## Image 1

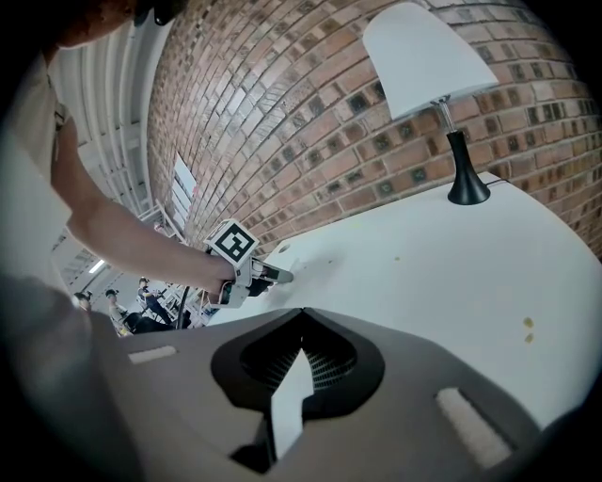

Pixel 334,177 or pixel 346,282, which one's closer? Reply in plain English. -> Pixel 346,282, by the look of it.
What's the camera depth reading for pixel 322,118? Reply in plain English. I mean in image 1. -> That's 328 mm.
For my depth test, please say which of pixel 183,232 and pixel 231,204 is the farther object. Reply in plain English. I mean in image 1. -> It's pixel 183,232.
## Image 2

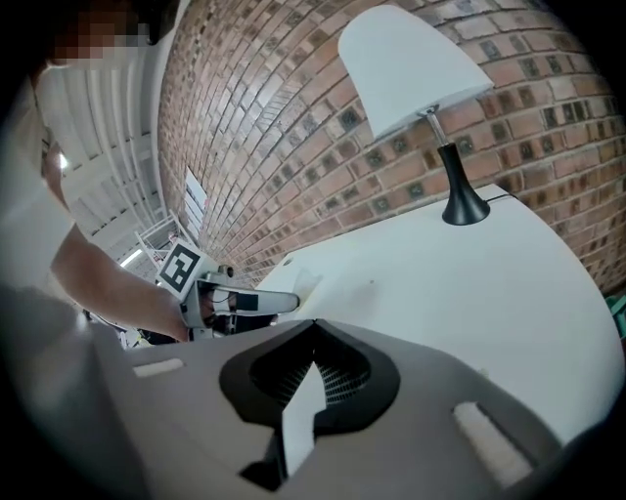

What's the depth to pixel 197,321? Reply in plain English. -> It's 132 mm away.
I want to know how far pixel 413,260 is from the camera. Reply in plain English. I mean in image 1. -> Estimated at 184 mm.
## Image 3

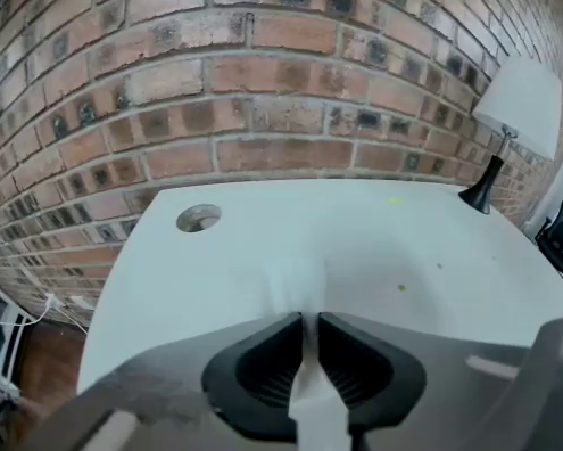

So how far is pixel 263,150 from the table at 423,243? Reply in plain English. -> About 275 mm.
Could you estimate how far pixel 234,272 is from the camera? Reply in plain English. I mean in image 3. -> It's roughly 157 mm from the lens.
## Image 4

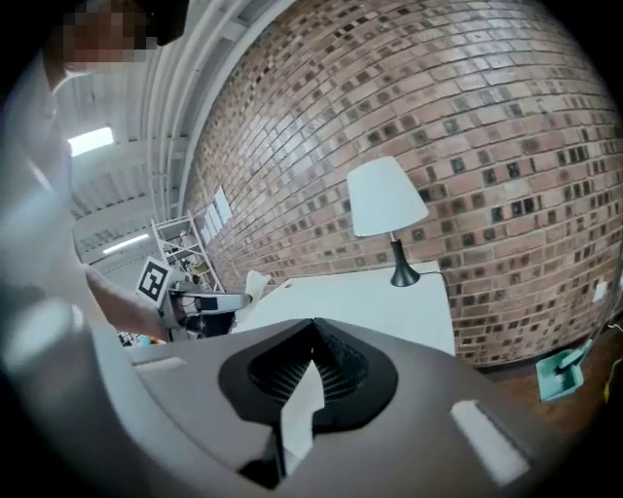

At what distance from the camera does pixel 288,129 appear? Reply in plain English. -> 579 mm.
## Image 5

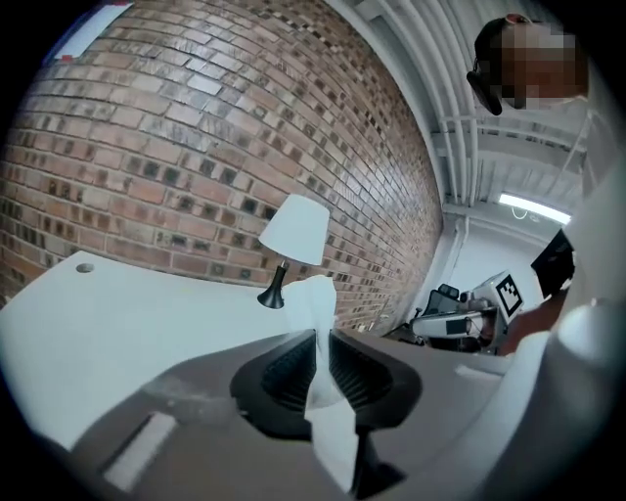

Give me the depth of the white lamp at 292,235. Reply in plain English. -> Around 390 mm.
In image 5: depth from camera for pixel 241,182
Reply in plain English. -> Approximately 420 mm.
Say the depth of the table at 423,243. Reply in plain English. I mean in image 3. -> About 181 mm.
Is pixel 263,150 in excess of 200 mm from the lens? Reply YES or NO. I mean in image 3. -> YES
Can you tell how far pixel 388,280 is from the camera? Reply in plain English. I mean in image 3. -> The camera is 144 mm from pixel 388,280.
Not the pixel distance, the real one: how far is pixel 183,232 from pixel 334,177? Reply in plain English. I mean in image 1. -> Estimated: 2105 mm.
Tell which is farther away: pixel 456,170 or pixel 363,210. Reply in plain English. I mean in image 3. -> That's pixel 456,170.
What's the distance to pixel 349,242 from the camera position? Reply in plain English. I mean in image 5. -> Around 816 mm.
